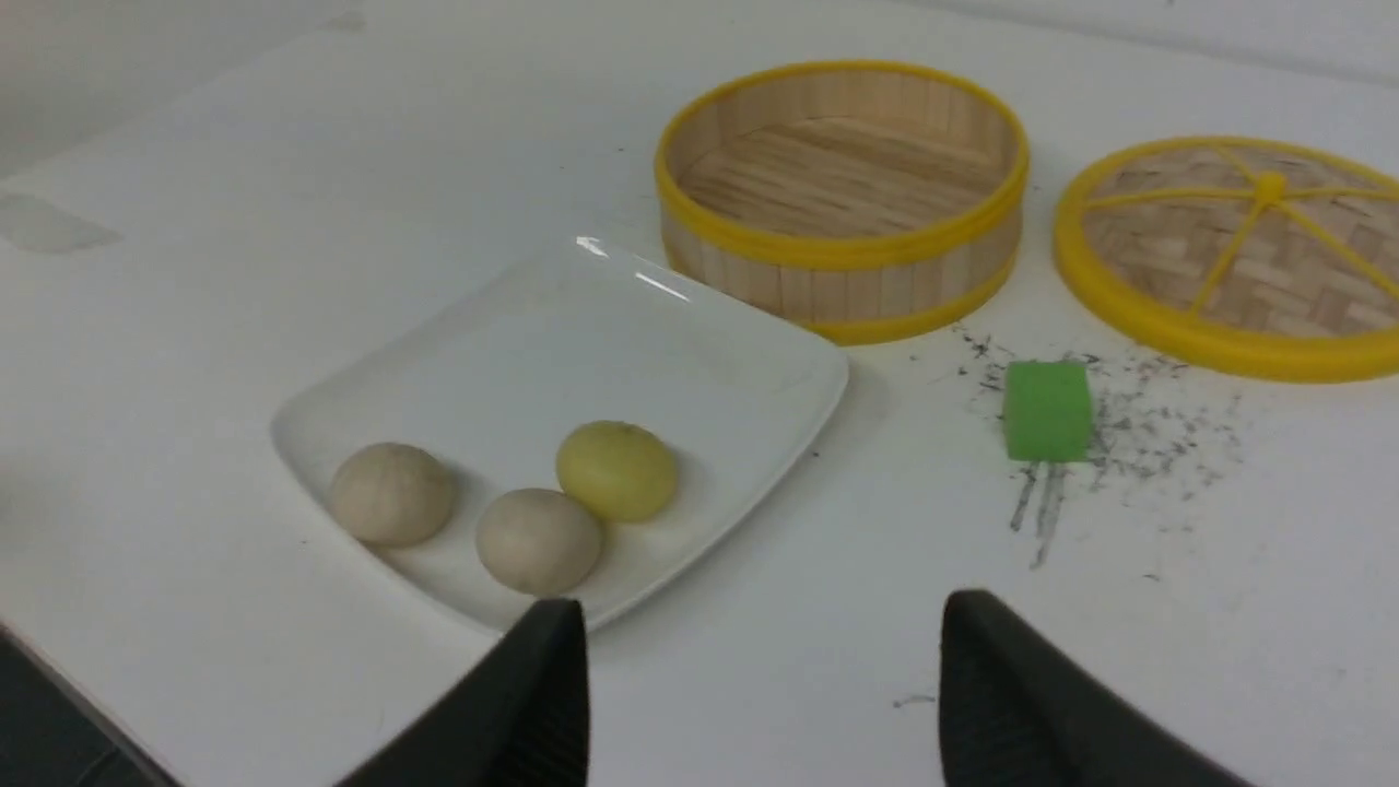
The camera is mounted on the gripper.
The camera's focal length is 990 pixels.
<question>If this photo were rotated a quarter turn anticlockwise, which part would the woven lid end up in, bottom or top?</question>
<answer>top</answer>
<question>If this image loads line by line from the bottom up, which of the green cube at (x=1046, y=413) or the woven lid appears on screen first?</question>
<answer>the green cube</answer>
